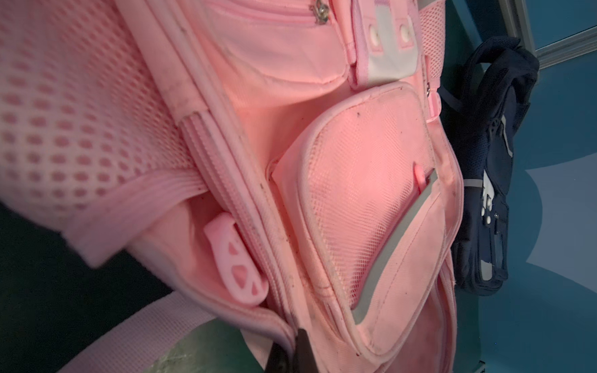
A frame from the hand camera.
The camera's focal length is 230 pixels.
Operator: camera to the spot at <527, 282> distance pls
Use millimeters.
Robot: Around 500 millimeters.
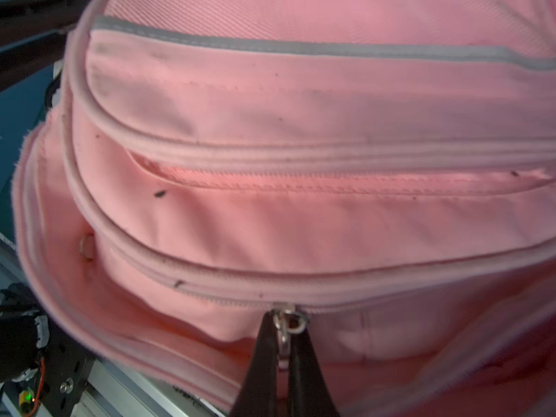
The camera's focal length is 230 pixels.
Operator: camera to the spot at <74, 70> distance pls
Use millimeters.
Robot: Around 84 millimeters.
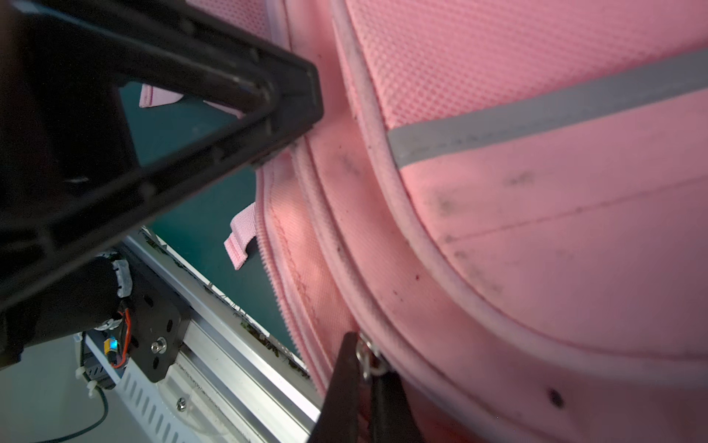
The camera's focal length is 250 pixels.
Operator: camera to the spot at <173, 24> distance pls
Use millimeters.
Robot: Around 61 millimeters.
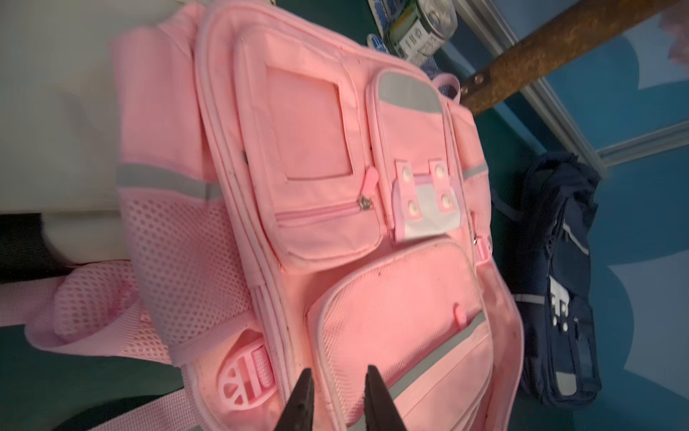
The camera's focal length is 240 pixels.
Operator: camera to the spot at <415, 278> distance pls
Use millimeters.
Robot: Around 200 millimeters.
